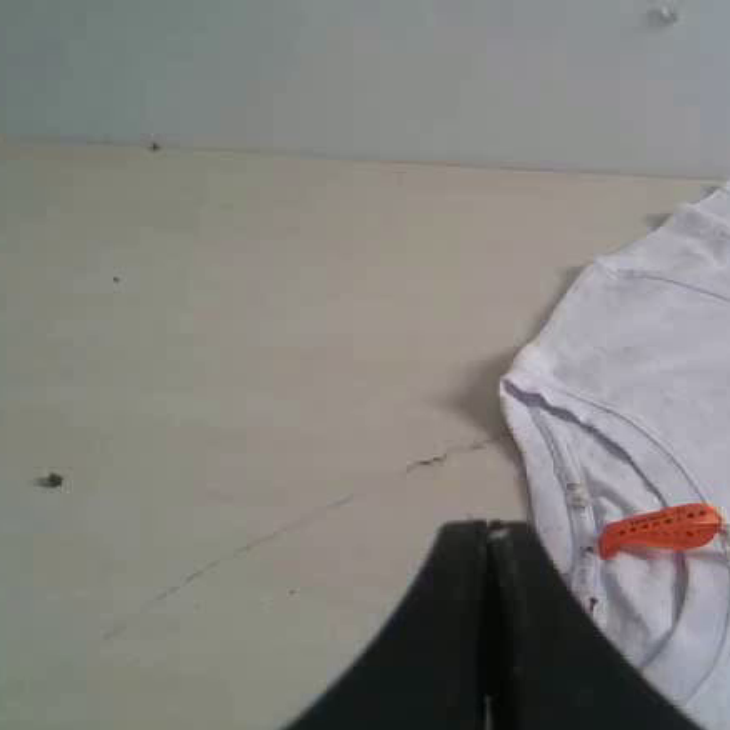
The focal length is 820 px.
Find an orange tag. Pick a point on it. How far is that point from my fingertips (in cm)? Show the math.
Where the fingertips would meet: at (495, 581), depth ≈ 12.0 cm
Orange tag: at (689, 525), depth ≈ 33.1 cm
Forward = object depth - fingertip depth = 33.1 - 12.0 = 21.1 cm
Right of the fingertips ≈ 8.1 cm
Down from the fingertips ≈ 3.4 cm
Total distance = √(forward² + right² + down²) = √(21.1² + 8.1² + 3.4²) = 22.9 cm
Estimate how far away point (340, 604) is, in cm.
31.7
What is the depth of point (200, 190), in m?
0.601
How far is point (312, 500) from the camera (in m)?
0.360
